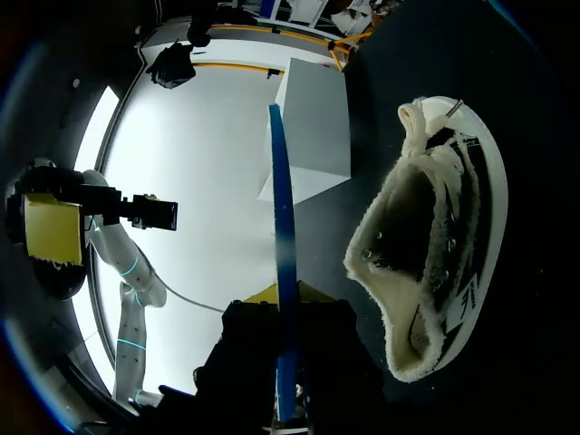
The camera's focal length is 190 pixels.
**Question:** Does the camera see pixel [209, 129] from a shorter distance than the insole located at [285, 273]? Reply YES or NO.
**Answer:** NO

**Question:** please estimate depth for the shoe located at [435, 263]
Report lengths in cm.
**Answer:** In this image, the depth of the shoe located at [435, 263] is roughly 7.3cm.

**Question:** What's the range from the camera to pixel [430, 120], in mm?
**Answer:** The estimated depth of pixel [430, 120] from the camera is 110mm.

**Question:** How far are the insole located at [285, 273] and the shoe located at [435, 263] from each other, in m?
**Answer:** Between the insole located at [285, 273] and the shoe located at [435, 263], the distance is 0.074m.

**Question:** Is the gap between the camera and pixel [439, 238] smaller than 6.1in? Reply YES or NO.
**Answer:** YES

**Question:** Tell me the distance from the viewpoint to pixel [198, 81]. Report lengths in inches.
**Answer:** Seen from the camera, pixel [198, 81] lies at a depth of 55.8in.

